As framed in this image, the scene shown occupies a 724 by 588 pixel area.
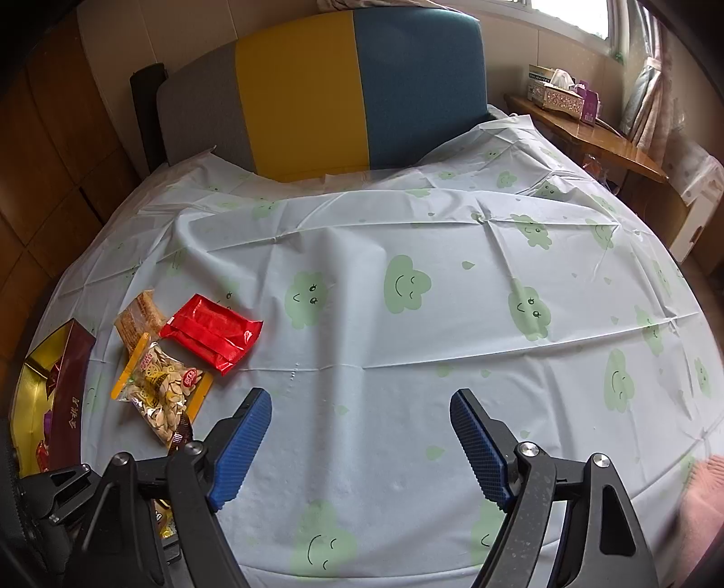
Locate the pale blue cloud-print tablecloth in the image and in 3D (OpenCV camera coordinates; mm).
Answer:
(407, 316), at (41, 1, 236)

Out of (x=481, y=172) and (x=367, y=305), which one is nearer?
(x=367, y=305)

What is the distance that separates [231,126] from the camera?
66.2 centimetres

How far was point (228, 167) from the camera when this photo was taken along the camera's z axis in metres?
0.673

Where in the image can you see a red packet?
[210, 332]

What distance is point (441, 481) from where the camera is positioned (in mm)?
159

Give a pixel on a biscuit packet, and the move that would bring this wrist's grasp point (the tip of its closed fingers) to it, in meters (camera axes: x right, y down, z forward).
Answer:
(135,319), offset (-0.253, -0.033, 0.109)

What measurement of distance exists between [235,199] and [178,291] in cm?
35.8

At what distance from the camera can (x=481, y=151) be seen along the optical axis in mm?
563

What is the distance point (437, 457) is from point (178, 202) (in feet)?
1.968

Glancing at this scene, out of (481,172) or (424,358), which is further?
(481,172)

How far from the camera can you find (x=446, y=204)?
0.316 meters

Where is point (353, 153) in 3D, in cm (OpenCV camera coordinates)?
(-1.9, -48.8, 73.2)

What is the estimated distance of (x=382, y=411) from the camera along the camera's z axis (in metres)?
0.194

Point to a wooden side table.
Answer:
[602, 140]

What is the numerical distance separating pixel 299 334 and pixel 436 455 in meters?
0.148

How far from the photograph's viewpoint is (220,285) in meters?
0.274

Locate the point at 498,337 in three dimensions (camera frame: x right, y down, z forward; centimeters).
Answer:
(11.7, 1.8, 21.4)

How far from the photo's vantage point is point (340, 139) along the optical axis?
70.2 cm

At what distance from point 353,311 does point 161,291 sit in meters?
0.254

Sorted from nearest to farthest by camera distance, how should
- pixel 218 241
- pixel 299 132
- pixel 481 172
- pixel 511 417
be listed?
pixel 511 417 → pixel 218 241 → pixel 481 172 → pixel 299 132
